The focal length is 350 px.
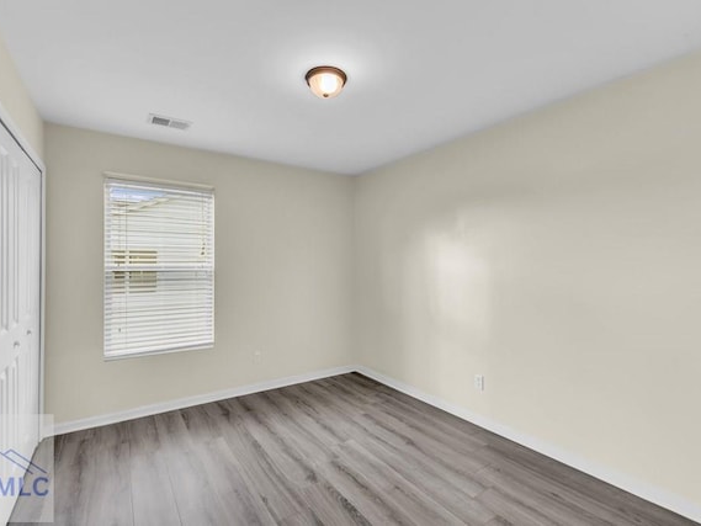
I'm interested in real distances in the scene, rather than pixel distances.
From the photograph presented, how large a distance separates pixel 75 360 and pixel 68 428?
56 centimetres

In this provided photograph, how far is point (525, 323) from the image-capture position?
9.26ft

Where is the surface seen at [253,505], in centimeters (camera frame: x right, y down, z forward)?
(-59, 146, 206)

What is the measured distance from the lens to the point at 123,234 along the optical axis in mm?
3103

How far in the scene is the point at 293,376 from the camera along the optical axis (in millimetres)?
4139

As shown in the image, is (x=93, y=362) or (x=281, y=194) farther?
(x=281, y=194)

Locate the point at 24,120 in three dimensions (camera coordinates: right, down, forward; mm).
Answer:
(-2118, -926, 2154)

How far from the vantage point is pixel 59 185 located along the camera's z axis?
9.25 ft

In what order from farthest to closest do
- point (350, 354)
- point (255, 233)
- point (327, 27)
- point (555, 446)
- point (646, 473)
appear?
point (350, 354) > point (255, 233) > point (555, 446) > point (646, 473) > point (327, 27)

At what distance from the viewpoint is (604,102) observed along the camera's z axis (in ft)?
7.90

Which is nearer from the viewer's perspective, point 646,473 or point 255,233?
point 646,473

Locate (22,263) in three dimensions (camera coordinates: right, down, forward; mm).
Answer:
(-2131, 0, 2159)

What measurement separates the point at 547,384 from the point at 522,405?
288 millimetres

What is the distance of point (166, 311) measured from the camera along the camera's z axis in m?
3.33

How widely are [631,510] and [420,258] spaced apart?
2427 millimetres

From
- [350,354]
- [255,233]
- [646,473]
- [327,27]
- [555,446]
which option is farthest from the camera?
[350,354]

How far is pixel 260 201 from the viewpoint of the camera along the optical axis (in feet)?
12.8

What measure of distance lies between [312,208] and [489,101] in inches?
92.2

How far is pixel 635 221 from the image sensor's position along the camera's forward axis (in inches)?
89.4

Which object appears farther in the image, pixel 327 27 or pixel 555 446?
pixel 555 446

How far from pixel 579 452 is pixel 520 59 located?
2648 mm

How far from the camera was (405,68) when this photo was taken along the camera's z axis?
2.17 m

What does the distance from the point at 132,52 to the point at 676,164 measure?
10.6ft
